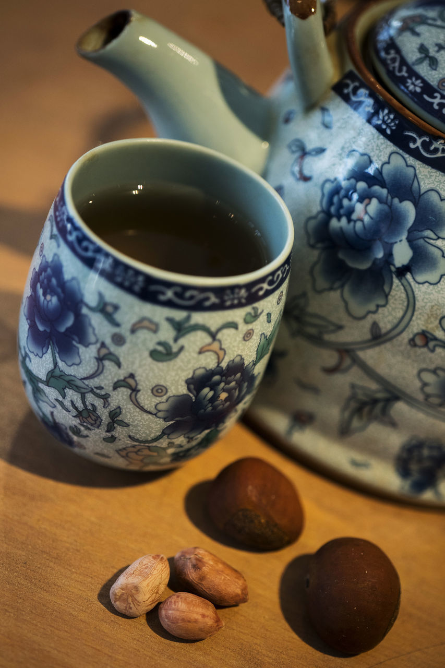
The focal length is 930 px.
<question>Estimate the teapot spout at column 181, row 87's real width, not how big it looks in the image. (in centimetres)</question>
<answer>roughly 2.6 centimetres</answer>
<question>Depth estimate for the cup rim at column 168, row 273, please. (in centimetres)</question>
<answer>roughly 20.4 centimetres</answer>
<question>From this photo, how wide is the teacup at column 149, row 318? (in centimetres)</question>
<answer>roughly 5.9 centimetres</answer>
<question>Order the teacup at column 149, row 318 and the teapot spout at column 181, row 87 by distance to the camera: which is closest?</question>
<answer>the teacup</answer>
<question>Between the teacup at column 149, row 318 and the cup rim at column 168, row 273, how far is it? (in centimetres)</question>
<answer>roughly 1.1 centimetres</answer>
